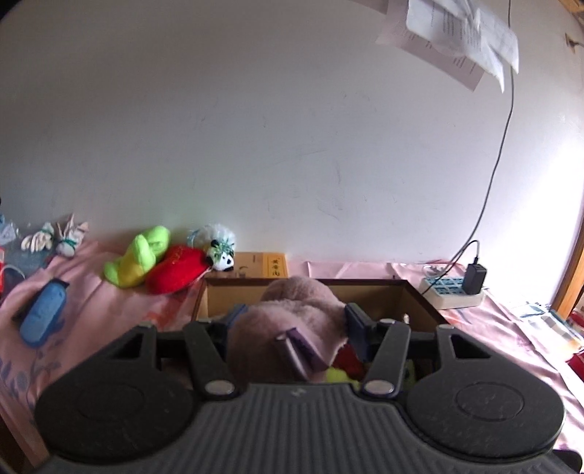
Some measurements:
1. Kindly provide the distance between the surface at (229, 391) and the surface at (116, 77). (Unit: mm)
Just about 736 mm.
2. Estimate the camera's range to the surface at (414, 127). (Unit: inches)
It's roughly 24 in from the lens.
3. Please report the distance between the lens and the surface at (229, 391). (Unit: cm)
Looks like 6 cm.
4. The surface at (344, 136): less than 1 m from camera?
yes
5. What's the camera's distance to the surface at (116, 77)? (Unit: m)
0.46 m, roughly.
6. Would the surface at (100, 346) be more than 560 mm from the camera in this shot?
no
